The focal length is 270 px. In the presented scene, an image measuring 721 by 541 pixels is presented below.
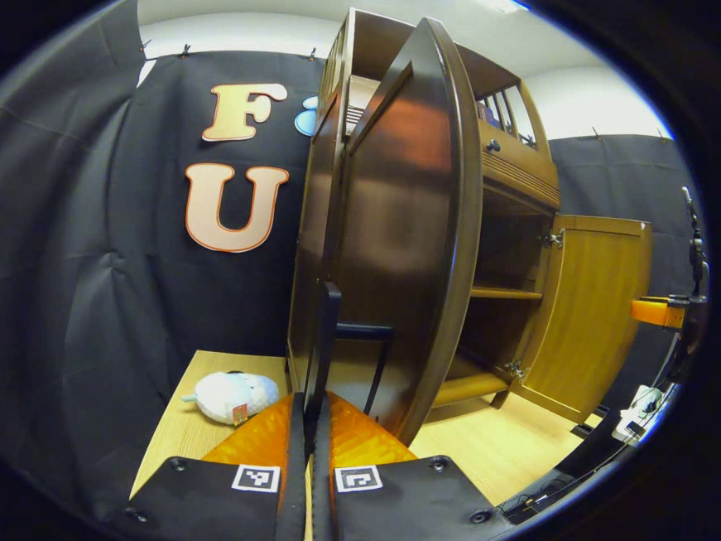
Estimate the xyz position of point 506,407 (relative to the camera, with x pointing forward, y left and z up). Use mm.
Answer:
(621, -473, -457)

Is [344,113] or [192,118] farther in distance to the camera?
[192,118]

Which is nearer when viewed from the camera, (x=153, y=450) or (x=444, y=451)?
(x=153, y=450)

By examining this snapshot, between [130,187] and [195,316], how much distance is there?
569mm

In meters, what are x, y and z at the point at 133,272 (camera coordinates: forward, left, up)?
(0.640, 0.741, -0.006)

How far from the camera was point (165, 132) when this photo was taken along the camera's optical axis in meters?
0.636

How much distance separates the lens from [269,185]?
793mm

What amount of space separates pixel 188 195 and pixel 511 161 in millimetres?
930

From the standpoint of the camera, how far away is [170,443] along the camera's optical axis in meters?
0.288

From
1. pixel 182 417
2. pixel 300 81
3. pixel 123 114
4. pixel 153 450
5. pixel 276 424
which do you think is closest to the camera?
pixel 276 424

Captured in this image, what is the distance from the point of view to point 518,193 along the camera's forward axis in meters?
0.471

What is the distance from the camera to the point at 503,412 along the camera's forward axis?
58.9 centimetres

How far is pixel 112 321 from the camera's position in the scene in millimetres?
551

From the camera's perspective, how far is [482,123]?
429 mm

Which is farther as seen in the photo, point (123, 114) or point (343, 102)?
point (123, 114)

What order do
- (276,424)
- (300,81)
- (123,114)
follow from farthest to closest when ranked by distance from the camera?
(300,81) > (123,114) > (276,424)

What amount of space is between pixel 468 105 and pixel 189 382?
78.0 cm

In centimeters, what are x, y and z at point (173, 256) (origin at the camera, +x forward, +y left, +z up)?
(72.3, 61.8, 5.7)

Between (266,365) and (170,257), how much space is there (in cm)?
52.5

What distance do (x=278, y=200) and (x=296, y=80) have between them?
60.3 cm

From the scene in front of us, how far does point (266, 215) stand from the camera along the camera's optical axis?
2.642ft

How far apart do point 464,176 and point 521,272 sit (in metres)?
0.684

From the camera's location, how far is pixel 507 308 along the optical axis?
0.670 m
